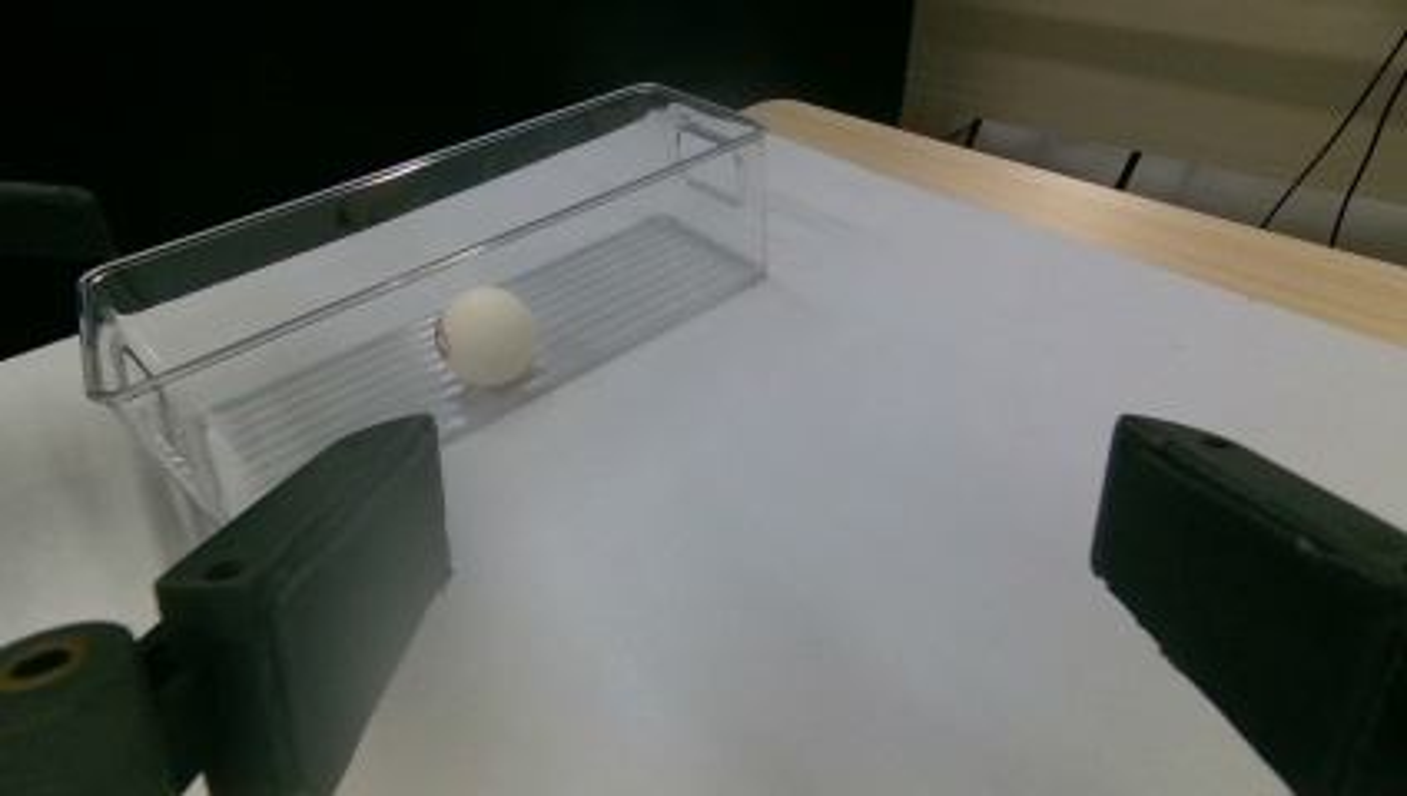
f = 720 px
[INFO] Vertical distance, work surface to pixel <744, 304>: 0.0 centimetres
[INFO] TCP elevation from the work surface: 10.7 centimetres
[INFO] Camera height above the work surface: 18.7 centimetres
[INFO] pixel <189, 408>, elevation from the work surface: 6.2 centimetres
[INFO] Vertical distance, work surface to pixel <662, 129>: 5.3 centimetres
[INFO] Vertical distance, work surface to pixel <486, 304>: 5.3 centimetres
